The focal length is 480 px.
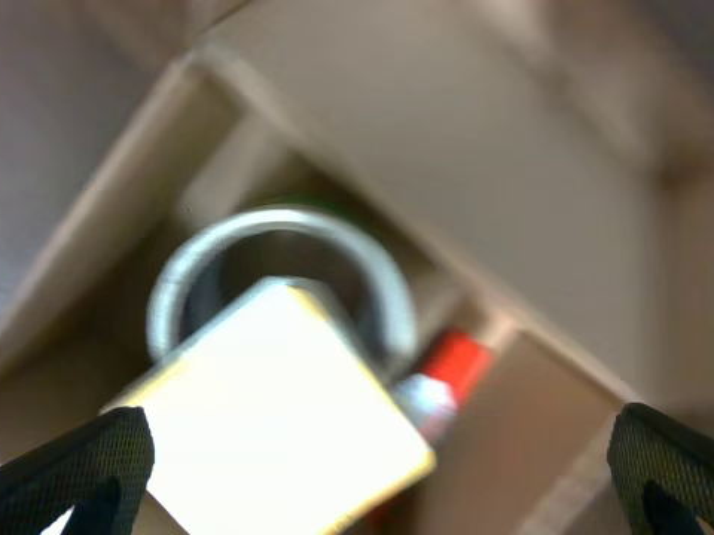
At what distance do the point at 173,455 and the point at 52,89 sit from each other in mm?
172

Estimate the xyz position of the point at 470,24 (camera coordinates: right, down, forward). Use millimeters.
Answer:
(53, -112, 219)

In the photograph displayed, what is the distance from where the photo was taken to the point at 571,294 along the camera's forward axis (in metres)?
0.171

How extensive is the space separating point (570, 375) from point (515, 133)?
0.356 feet

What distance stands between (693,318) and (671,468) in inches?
10.05

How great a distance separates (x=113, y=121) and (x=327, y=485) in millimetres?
184

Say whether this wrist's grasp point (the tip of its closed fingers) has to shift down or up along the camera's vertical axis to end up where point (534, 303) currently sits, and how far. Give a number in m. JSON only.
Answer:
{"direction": "up", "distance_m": 0.022}

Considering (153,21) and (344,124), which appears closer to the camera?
(344,124)

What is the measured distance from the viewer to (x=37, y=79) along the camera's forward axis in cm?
21.9

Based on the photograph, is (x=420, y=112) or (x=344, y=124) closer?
(x=344, y=124)

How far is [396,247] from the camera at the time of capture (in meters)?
0.250

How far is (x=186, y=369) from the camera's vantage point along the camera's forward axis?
0.156 metres

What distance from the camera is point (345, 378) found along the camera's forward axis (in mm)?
160

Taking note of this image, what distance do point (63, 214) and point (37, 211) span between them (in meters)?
0.011

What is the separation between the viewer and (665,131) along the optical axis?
9.92 inches

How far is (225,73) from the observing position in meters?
0.140

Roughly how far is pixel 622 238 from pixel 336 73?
0.144 metres

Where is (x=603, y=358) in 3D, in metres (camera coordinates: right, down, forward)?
(0.087, 0.032, 0.166)

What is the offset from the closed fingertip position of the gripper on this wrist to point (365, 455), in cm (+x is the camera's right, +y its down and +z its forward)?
(-0.1, 3.0, 6.9)

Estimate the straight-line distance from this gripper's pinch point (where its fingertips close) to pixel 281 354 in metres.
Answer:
0.070

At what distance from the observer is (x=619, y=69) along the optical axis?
243 mm

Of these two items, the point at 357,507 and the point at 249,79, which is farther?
the point at 357,507

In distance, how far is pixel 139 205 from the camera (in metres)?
0.179

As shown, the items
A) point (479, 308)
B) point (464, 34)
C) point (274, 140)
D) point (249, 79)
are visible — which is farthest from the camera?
point (479, 308)

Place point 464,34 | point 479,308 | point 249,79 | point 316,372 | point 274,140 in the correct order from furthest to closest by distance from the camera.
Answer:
point 479,308, point 274,140, point 464,34, point 316,372, point 249,79

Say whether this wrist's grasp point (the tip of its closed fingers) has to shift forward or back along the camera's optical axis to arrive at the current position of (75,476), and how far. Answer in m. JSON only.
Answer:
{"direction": "back", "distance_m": 0.019}

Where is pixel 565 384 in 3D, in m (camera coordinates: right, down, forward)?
(0.092, 0.051, 0.208)
